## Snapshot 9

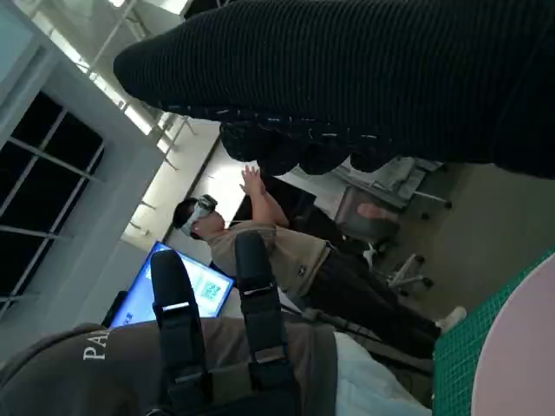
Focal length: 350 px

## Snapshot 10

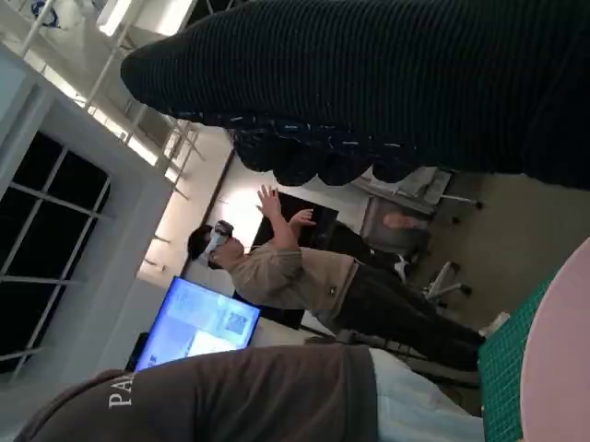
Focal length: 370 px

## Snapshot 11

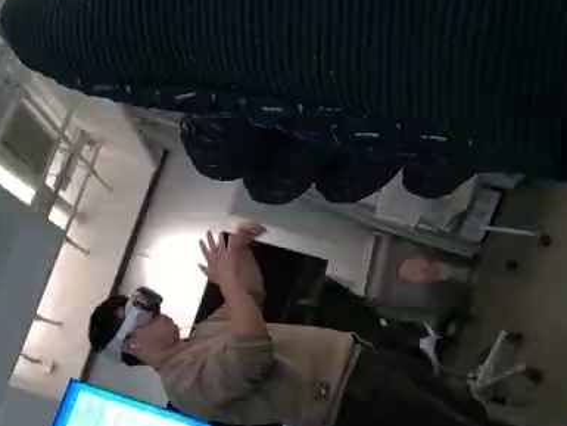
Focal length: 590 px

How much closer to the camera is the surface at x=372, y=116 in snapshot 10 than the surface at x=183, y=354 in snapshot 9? 5.3 centimetres.
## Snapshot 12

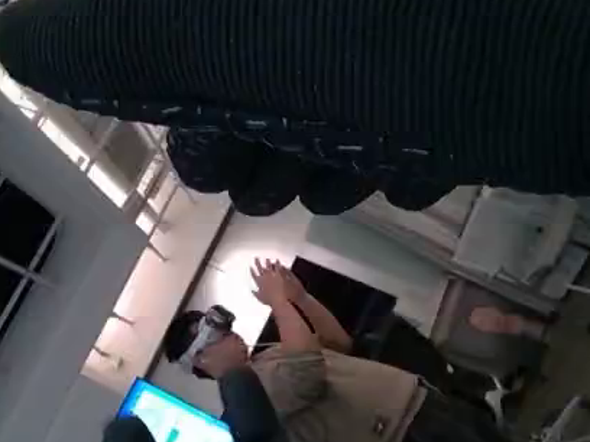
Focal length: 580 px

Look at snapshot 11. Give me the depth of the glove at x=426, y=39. Roughly 7.3 centimetres.
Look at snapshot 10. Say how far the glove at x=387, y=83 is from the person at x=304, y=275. Roughly 138.4 centimetres.
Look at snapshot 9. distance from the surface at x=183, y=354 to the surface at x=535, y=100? Roughly 13.7 centimetres.
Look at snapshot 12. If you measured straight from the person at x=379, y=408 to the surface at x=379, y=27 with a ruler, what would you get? Roughly 123.5 centimetres.
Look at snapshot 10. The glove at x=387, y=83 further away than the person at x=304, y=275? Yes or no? No.
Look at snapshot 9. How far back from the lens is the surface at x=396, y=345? Roughly 133.4 centimetres.
